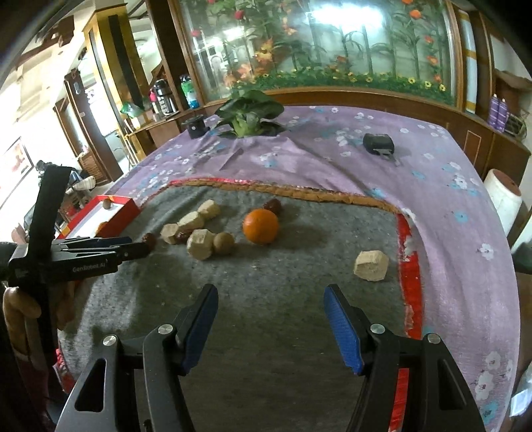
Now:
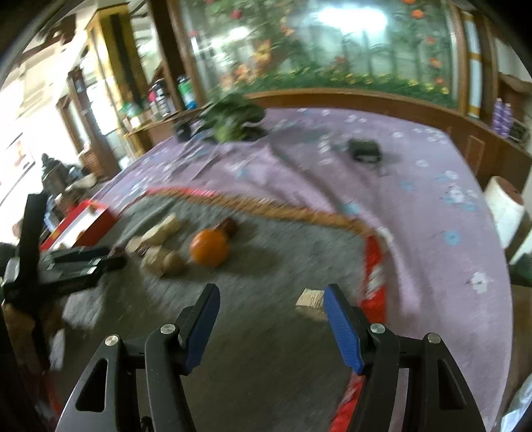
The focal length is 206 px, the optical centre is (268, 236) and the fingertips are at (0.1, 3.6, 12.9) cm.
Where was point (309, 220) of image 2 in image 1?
[347, 201]
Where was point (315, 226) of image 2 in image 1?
[352, 206]
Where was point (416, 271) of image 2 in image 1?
[437, 242]
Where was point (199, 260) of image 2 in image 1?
[251, 237]
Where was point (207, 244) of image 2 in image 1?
[260, 221]
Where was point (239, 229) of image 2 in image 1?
[283, 210]
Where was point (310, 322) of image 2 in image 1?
[365, 281]
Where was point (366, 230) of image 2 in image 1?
[395, 209]
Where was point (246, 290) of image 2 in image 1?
[301, 262]
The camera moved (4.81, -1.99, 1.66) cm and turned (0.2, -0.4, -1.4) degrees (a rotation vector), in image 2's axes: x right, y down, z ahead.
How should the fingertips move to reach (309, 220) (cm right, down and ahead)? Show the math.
Same point in image 1: (347, 201)
Lens distortion: too large to triangulate
Depth by eye: about 19.3 cm
Right of the camera = (x - centre x) * depth / focal length = (309 - 268) * 19.3 / 206 = 3.8 cm
Down from the camera = (y - centre y) * depth / focal length = (220 - 236) * 19.3 / 206 = -1.5 cm
From the fingertips = (right, down, depth) - fingertips = (3.8, -1.5, 19.3) - (0.1, 3.6, 12.9) = (3.7, -5.1, 6.4) cm
If I closed now, would that point be between the fingertips? no
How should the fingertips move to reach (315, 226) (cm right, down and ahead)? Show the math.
Same point in image 1: (352, 206)
Lens distortion: too large to triangulate
Depth by eye: about 19.0 cm
Right of the camera = (x - centre x) * depth / focal length = (315 - 268) * 19.0 / 206 = 4.3 cm
Down from the camera = (y - centre y) * depth / focal length = (226 - 236) * 19.0 / 206 = -0.9 cm
From the fingertips = (right, down, depth) - fingertips = (4.3, -0.9, 19.0) - (0.1, 3.6, 12.9) = (4.2, -4.5, 6.1) cm
If I closed now, would that point be between the fingertips? no
